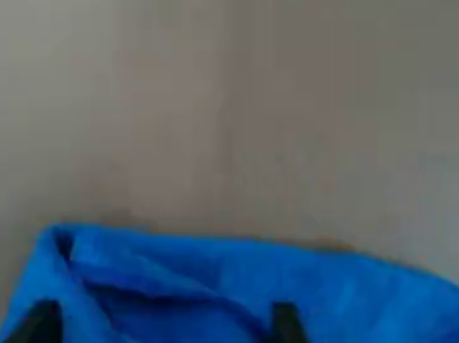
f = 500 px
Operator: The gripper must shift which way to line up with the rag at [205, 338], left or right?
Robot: right
